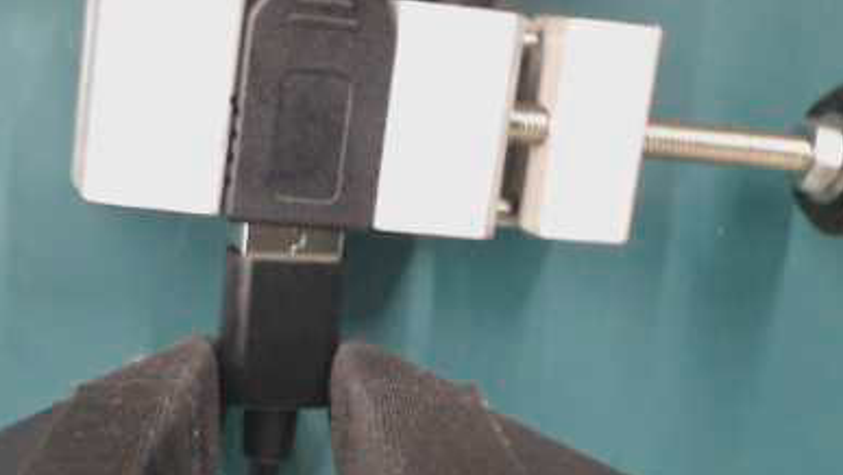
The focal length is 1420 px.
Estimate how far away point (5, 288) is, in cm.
16.2
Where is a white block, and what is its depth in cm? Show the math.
Location: (458, 51)
Endpoints: (438, 233), (460, 8)
Size in pixels = sqrt((460 - 438)^2 + (233 - 8)^2) = 226 px
True size: about 2.5 cm
Depth = focal length * true size / size in pixels = 1420 * 2.5 / 226 = 15.7 cm
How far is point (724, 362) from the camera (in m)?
0.178
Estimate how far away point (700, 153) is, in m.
0.155
